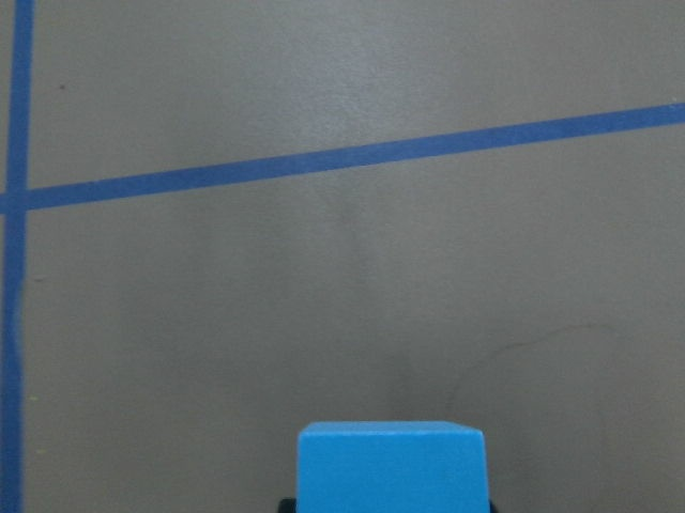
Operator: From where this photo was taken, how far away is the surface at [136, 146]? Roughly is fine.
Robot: Around 23 cm.
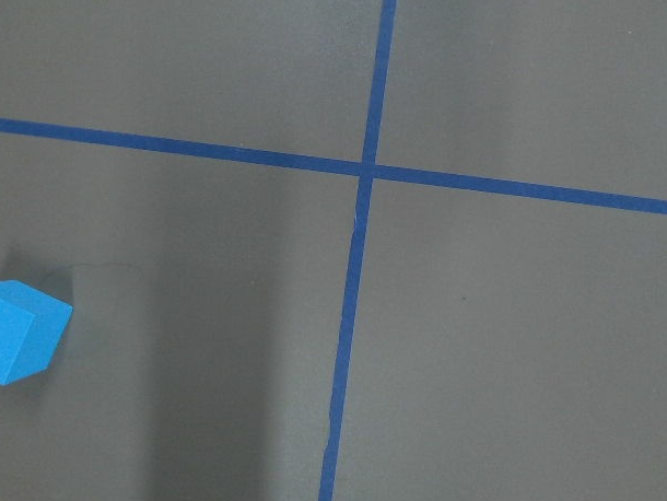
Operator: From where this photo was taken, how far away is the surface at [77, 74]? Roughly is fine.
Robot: Around 37 cm.
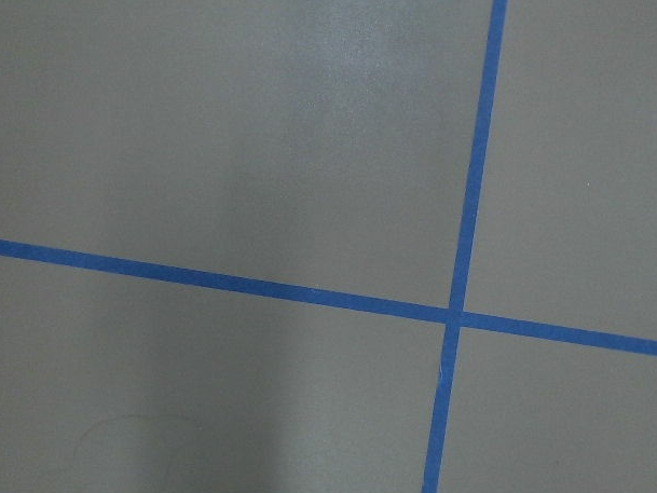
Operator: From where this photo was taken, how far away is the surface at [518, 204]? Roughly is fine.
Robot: Around 34 cm.
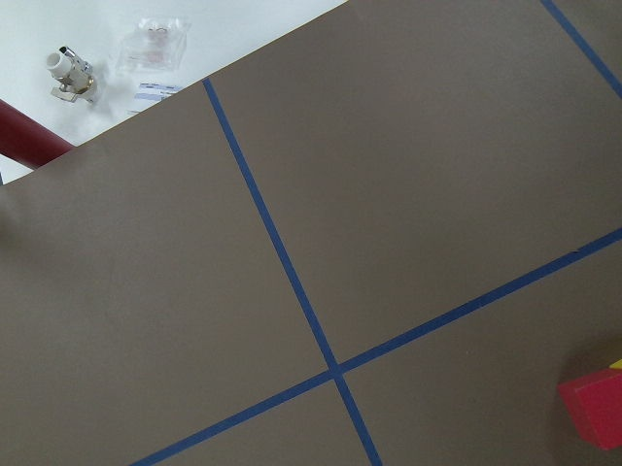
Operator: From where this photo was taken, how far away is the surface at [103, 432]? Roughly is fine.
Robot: Around 50 cm.
